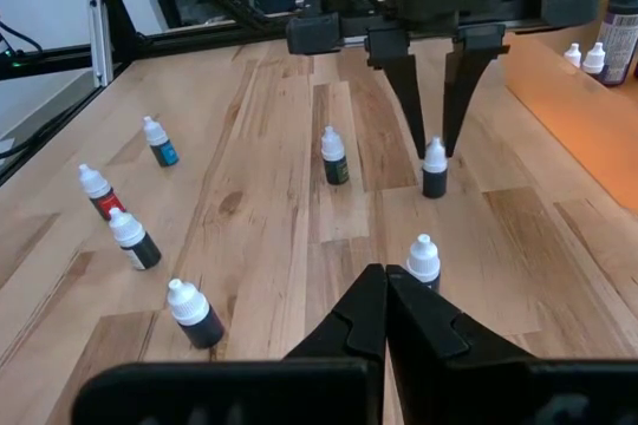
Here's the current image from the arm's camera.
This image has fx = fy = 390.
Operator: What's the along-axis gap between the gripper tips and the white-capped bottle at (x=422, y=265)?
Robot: 81 millimetres
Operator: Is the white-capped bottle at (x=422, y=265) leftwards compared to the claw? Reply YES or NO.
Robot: NO
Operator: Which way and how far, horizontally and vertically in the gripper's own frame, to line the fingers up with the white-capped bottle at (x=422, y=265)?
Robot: right 28 millimetres and down 38 millimetres
